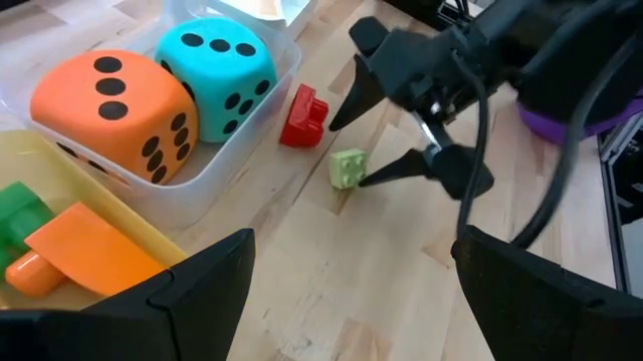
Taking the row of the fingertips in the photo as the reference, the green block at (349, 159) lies above it.
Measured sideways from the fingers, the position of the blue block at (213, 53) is 10.1 centimeters left.
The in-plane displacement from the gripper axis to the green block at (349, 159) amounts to 1.4 centimeters right and 3.3 centimeters down.
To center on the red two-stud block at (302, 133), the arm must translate left.
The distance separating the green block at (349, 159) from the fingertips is 22.0 centimeters.
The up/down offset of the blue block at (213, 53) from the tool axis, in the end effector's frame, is 6.5 centimeters up.
